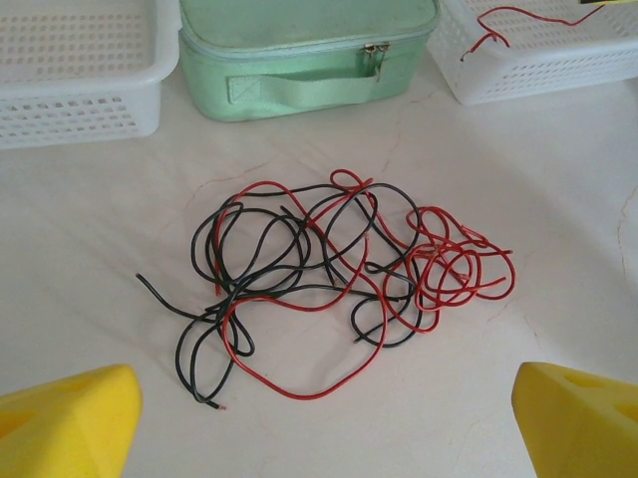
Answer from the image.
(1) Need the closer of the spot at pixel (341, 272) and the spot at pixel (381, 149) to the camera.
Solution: spot at pixel (341, 272)
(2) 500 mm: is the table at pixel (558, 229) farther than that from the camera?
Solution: No.
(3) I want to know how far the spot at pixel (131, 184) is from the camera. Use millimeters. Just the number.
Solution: 360
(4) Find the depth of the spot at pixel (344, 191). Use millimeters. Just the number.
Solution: 381
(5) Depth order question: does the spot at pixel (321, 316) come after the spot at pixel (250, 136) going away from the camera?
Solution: No.
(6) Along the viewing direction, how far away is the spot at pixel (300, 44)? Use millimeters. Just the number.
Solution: 340
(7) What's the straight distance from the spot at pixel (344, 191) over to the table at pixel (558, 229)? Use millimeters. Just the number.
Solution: 225
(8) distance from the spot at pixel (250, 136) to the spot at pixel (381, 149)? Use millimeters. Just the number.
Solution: 136
